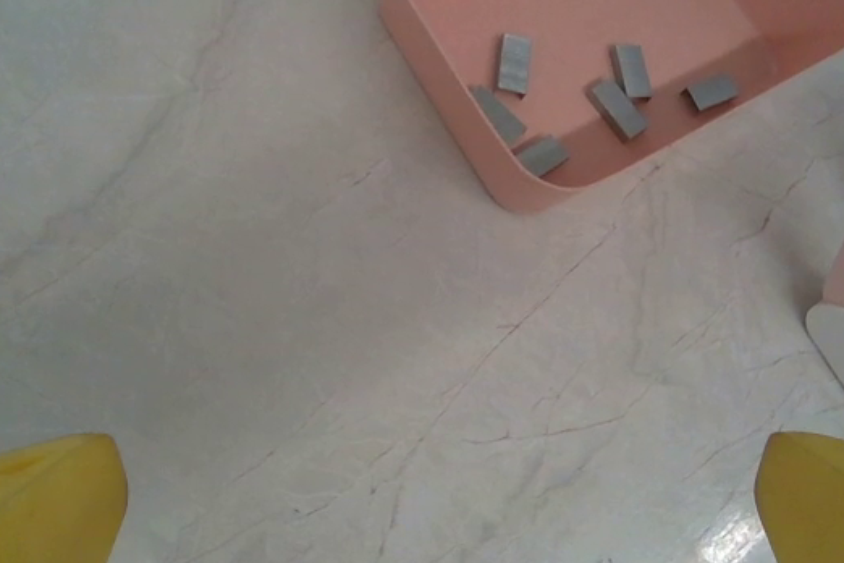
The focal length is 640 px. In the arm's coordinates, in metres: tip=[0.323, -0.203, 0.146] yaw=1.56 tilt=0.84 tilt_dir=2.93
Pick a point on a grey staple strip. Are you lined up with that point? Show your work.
Grey staple strip: pixel (618, 112)
Spot straight below the gripper: (357, 472)
Error right in the image ≈ 0.103 m
Error up in the image ≈ 0.140 m
Image right, in the arm's axes = (cos(yaw), sin(yaw)) = (cos(1.56), sin(1.56)) = (0.011, 1.000)
Image up, in the arm's axes = (-sin(yaw), cos(yaw)) = (-1.000, 0.011)
Move = error right × image right + error up × image up = 0.103 × (0.011, 1.000) + 0.140 × (-1.000, 0.011) = (-0.139, 0.105) m
Target = tip + move = (0.323, -0.203) + (-0.139, 0.105) = (0.184, -0.098) m
Distance to move = √((-0.139)² + 0.105²) = 0.174 m
Lined up (within 0.02 m)? 0.174 ≥ 0.02, so no
